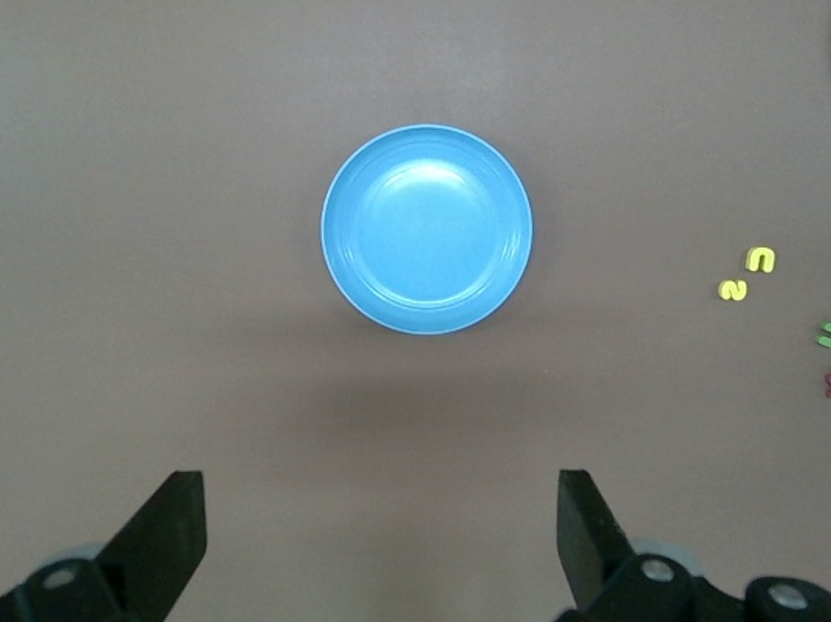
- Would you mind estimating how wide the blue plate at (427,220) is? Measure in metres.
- Around 0.197 m.
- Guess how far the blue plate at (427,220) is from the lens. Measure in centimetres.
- Around 57.9 cm.
